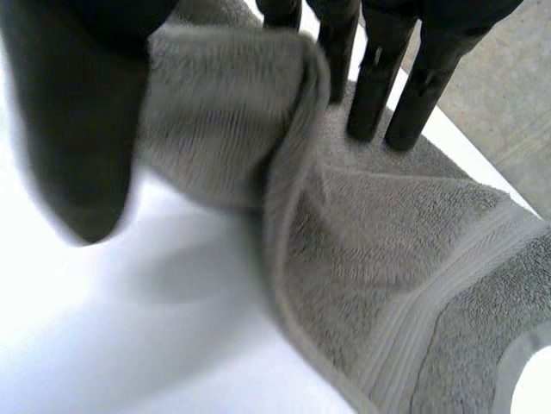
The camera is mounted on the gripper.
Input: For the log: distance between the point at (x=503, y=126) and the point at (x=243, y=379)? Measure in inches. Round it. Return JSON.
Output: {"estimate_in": 24}
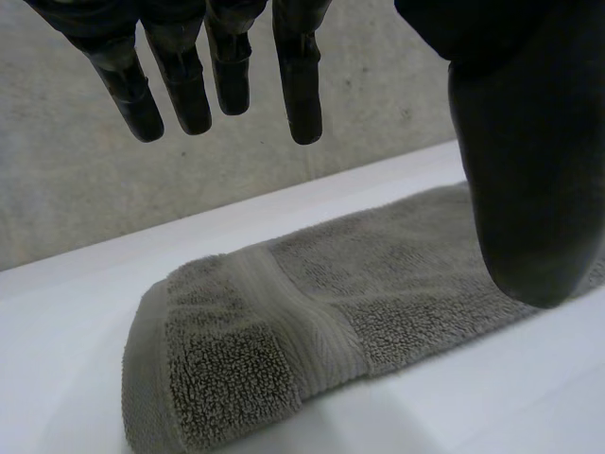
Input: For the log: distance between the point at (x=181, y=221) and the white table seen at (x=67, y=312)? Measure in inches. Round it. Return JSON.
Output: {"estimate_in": 9}
